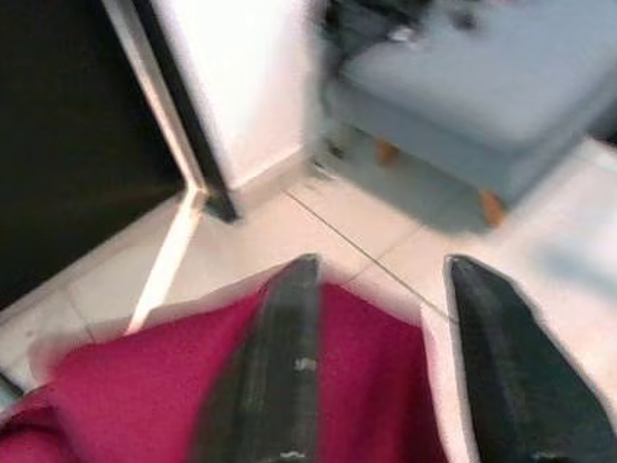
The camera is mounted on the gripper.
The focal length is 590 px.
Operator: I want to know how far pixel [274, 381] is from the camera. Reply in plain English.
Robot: Maybe 0.08 metres.
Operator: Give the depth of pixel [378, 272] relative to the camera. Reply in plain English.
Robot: Somewhere near 1.20 metres.
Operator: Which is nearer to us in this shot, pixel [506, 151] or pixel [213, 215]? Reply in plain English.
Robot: pixel [506, 151]
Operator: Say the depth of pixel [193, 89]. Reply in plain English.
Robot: Pixel [193, 89] sits about 1.18 metres away.
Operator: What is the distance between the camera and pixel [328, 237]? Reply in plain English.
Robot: That's 1.29 metres.
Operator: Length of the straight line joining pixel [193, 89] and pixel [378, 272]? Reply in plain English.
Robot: Around 0.53 metres.
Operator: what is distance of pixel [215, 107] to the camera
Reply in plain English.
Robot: Close to 1.23 metres.
